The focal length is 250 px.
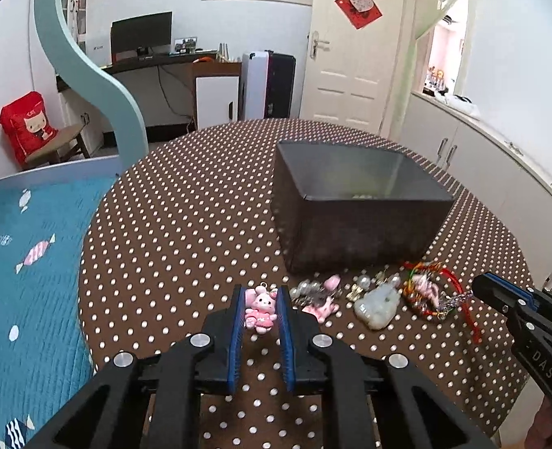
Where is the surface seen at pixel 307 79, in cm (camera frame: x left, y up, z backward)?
(-27.9, 120.8, -183.0)

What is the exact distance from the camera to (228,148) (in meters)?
0.348

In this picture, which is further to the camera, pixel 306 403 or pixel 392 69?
pixel 392 69

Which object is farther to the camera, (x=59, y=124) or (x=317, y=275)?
(x=59, y=124)

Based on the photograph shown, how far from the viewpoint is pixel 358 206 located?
0.156m

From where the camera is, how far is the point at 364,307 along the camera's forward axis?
164 mm

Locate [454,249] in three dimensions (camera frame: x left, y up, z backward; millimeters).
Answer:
(-206, -27, -234)

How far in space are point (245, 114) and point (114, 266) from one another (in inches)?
65.85

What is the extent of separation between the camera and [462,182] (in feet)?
2.807

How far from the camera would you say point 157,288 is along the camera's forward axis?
0.165 meters

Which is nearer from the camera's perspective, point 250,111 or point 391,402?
point 391,402

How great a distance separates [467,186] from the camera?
832 mm

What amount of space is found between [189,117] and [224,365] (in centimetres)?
227.1

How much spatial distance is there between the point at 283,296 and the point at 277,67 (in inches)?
67.16

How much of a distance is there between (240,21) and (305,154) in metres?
2.021

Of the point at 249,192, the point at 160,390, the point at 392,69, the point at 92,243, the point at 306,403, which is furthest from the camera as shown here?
the point at 392,69

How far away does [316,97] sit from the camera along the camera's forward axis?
6.402 ft

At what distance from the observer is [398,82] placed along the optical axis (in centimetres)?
187.6

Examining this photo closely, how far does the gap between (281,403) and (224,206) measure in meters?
0.184

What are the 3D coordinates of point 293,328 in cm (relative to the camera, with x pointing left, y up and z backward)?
(-0.7, -3.8, -8.7)

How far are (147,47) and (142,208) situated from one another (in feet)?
6.613

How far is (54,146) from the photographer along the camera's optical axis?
0.993m

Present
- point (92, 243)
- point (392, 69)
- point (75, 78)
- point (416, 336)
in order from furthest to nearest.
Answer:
1. point (392, 69)
2. point (75, 78)
3. point (92, 243)
4. point (416, 336)
